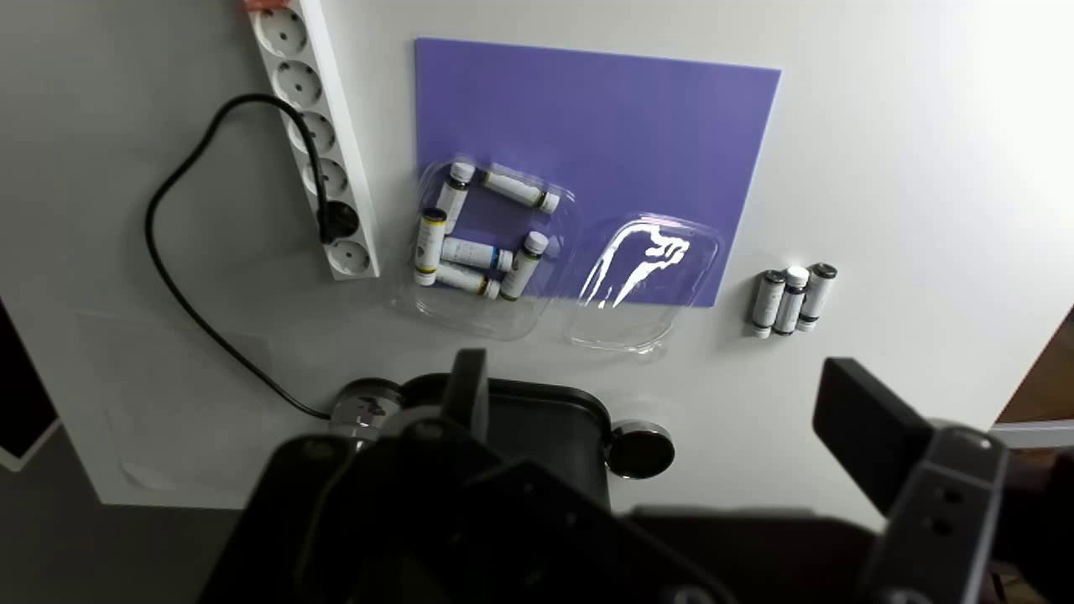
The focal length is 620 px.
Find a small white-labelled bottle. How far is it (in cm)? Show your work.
Position in the image: (456, 275)
Edge pixels: (438, 270), (500, 290)
Apparent size = sqrt((500 - 438)^2 + (290 - 270)^2) = 65 px
True size ≈ 6.9 cm
Depth = focal length * true size / apparent size = 620 * 6.9 / 65 = 65.8 cm
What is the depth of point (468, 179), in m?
0.59
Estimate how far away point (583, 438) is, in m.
0.73
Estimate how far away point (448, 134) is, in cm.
58.0
